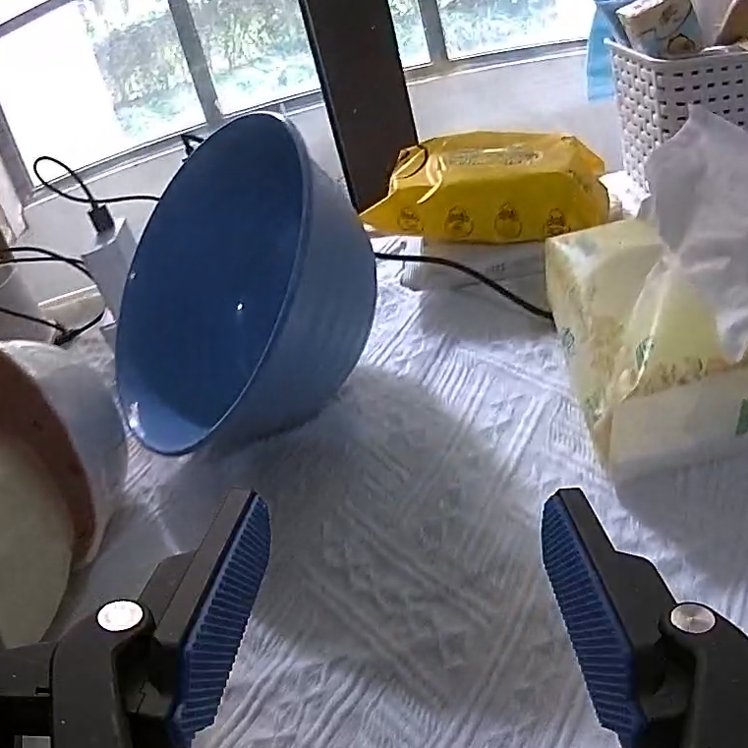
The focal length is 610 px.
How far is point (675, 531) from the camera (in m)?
0.206
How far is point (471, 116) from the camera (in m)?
1.888
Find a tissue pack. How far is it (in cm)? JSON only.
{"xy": [679, 337], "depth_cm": 21.0}
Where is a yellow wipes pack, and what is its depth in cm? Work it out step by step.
Location: (492, 189)
Endpoints: (387, 188), (606, 188)
Apparent size = 606 − 387 = 219 px
Physical size ≈ 13.3 cm
Depth = focal length × physical size / apparent size = 610 × 13.3 / 219 = 37.0 cm
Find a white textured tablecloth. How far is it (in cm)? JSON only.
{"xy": [415, 679], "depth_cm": 18.5}
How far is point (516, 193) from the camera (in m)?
0.340
